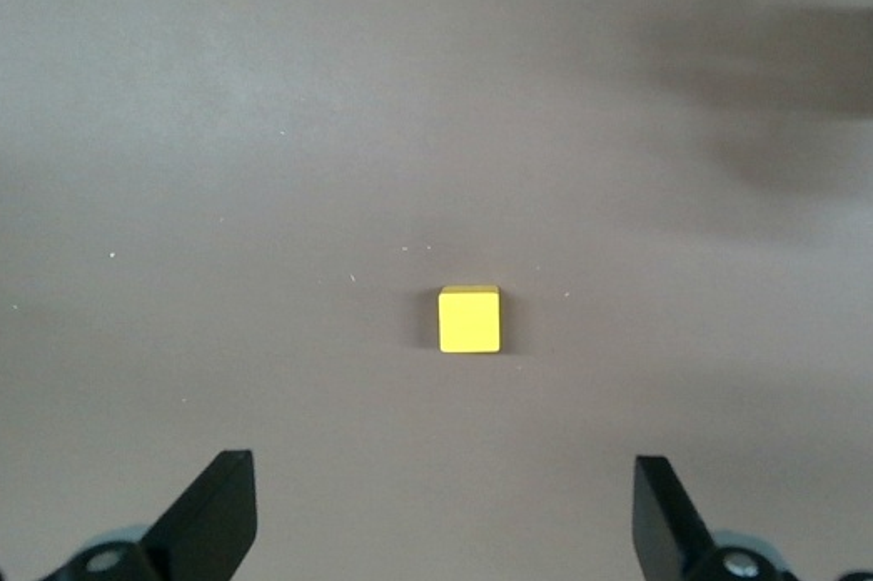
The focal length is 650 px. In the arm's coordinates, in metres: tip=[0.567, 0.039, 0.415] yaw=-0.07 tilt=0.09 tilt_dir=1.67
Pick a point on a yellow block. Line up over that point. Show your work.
Yellow block: at (468, 309)
Where the gripper would land: (483, 296)
Error right in the image ~ -0.012 m
Error up in the image ~ -0.010 m
Image right, in the arm's axes = (cos(yaw), sin(yaw)) = (cos(-0.07), sin(-0.07)) = (0.998, -0.070)
Image up, in the arm's axes = (-sin(yaw), cos(yaw)) = (0.070, 0.998)
Move = error right * image right + error up * image up = -0.012 * (0.998, -0.070) + (-0.010) * (0.070, 0.998) = (-0.013, -0.009) m
New position = tip + move = (0.567, 0.039) + (-0.013, -0.009) = (0.554, 0.030) m
Length of the move = sqrt((-0.013)**2 + (-0.009)**2) = 0.016 m
Lined up before moving (within 0.02 m)? 0.016 < 0.02, so yes
